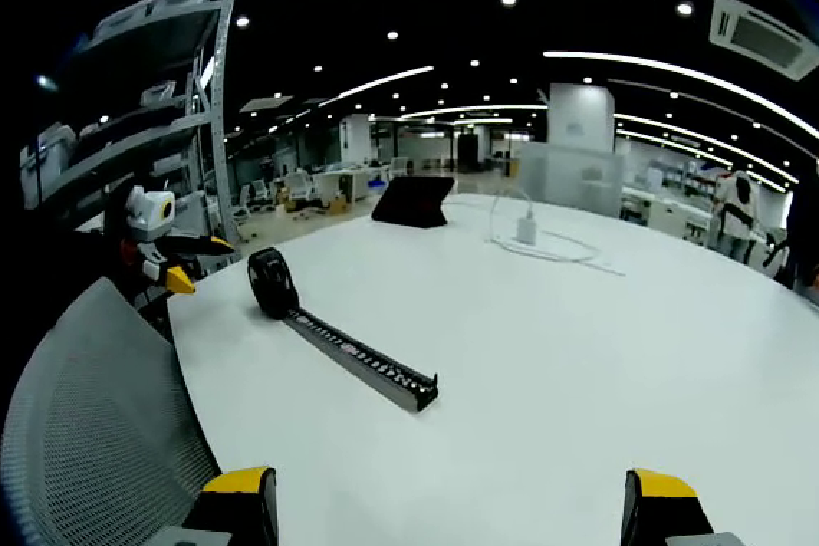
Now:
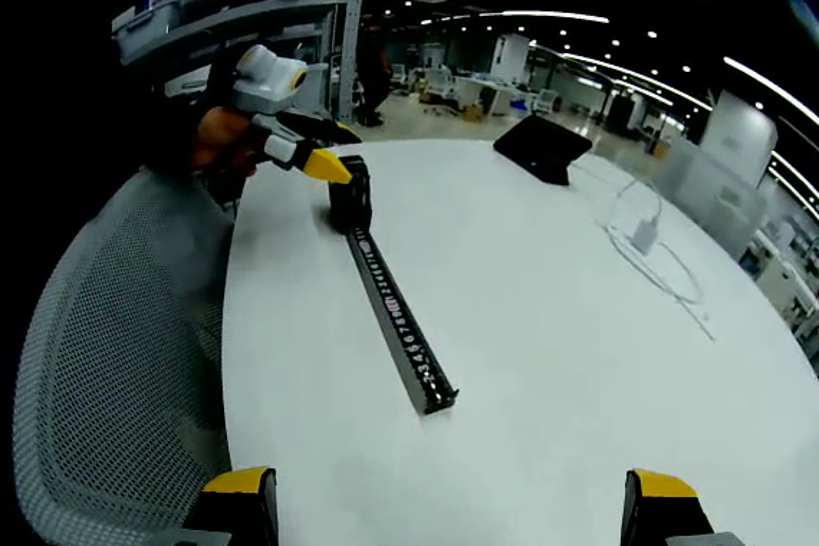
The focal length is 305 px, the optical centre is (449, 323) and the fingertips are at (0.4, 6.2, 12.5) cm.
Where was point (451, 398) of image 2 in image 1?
[433, 387]
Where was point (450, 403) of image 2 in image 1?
[434, 392]
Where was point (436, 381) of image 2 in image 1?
[414, 381]
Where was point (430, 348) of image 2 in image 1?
[396, 361]
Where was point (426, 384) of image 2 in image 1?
[407, 386]
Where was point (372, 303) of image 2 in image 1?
[328, 354]
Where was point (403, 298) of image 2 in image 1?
[355, 340]
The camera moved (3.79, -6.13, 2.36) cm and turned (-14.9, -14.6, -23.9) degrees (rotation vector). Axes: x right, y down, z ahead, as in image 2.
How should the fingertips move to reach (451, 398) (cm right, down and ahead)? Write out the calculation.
In image 1: (433, 387)
Lens distortion: small
Corrected for the turn = (433, 387) rotated by (14.9, 14.6, 23.9) degrees = (501, 313)
Shift in y = 313 − 398 = -85 px
Pixels from centre = 313 − 323 = -10 px
Depth = (focal length × move down − pixels from centre × move ahead) ÷ shift = (305 × (-6.13) − (-10) × 2.36) ÷ (-85) = (-1869.65 − (-23.6)) ÷ (-85) = -1846.05 ÷ (-85) = 21.7 cm
Right of the camera = (x − centre x) × depth ÷ focal length = (451 − 449) × 21.7 ÷ 305 = 0.1 cm
Down from the camera = (y − centre y) × depth ÷ focal length = (398 − 323) × 21.7 ÷ 305 = 5.3 cm
Offset = (right, down, depth) − fingertips = (0.1, 5.3, 21.7) − (0.4, 6.2, 12.5) = (-0.3, -0.9, 9.2) cm
Would closing now pinch that exact spot? no
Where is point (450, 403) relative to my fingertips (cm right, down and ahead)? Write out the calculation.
In image 1: (434, 392)
Lens distortion: small
Corrected for the turn = (434, 392) rotated by (14.9, 14.6, 23.9) degrees = (500, 318)
Shift in y = 318 − 403 = -85 px
Pixels from centre = 318 − 323 = -5 px
Depth = (focal length × move down − pixels from centre × move ahead) ÷ shift = (305 × (-6.13) − (-5) × 2.36) ÷ (-85) = (-1869.65 − (-11.8)) ÷ (-85) = -1857.85 ÷ (-85) = 21.9 cm
Right of the camera ≈ 0.0 cm
Down from the camera ≈ 5.9 cm
Offset = (right, down, depth) − fingertips = (0.0, 5.9, 21.9) − (0.4, 6.2, 12.5) = (-0.4, -0.3, 9.4) cm
Would closing now pinch that exact spot? no
